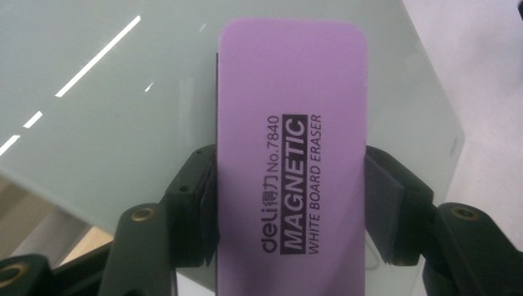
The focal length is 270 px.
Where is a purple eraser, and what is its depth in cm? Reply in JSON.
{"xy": [292, 62], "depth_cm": 8.4}
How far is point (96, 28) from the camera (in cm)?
9.0
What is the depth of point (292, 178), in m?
0.085
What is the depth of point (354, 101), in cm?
8.6
